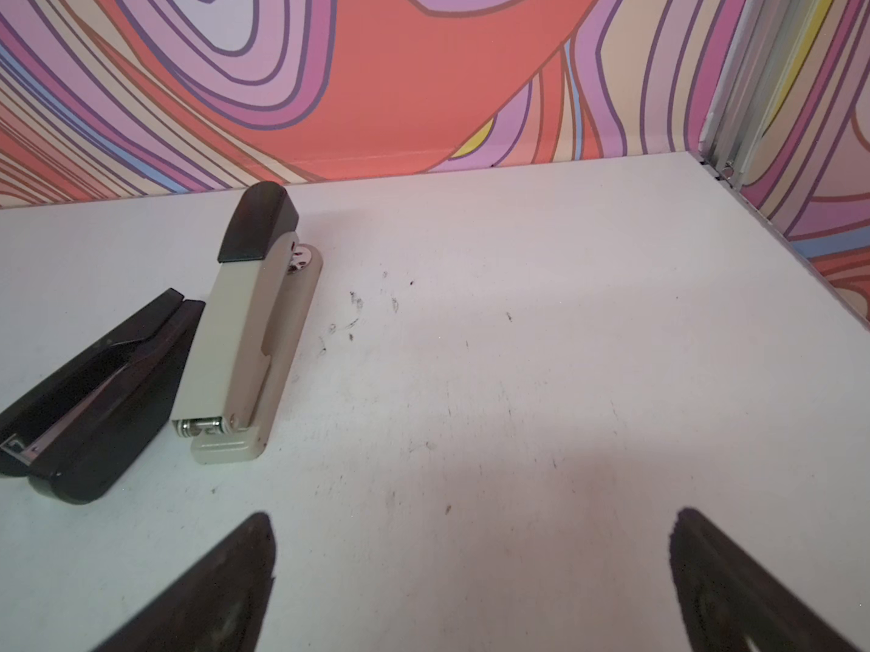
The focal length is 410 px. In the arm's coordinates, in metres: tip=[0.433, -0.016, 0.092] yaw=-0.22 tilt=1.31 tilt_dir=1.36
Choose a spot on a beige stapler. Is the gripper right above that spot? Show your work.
Beige stapler: pixel (243, 350)
Going straight down, the gripper lands at: (481, 629)
Error right in the image ≈ -0.118 m
Error up in the image ≈ 0.098 m
Image right, in the arm's axes = (cos(yaw), sin(yaw)) = (cos(-0.22), sin(-0.22)) = (0.976, -0.218)
Image up, in the arm's axes = (-sin(yaw), cos(yaw)) = (0.218, 0.976)
Move = error right × image right + error up × image up = -0.118 × (0.976, -0.218) + 0.098 × (0.218, 0.976) = (-0.094, 0.121) m
Target = tip + move = (0.433, -0.016) + (-0.094, 0.121) = (0.339, 0.105) m
Distance to move = √((-0.094)² + 0.121²) = 0.153 m
Lined up (within 0.02 m)? 0.153 ≥ 0.02, so no
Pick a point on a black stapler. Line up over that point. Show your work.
Black stapler: pixel (77, 428)
Going straight down, the gripper lands at: (481, 629)
Error right in the image ≈ -0.181 m
Error up in the image ≈ 0.062 m
Image right, in the arm's axes = (cos(yaw), sin(yaw)) = (cos(-0.22), sin(-0.22)) = (0.976, -0.218)
Image up, in the arm's axes = (-sin(yaw), cos(yaw)) = (0.218, 0.976)
Move = error right × image right + error up × image up = -0.181 × (0.976, -0.218) + 0.062 × (0.218, 0.976) = (-0.163, 0.100) m
Target = tip + move = (0.433, -0.016) + (-0.163, 0.100) = (0.270, 0.084) m
Distance to move = √((-0.163)² + 0.100²) = 0.191 m
Lined up before moving (within 0.02 m)? 0.191 ≥ 0.02, so no
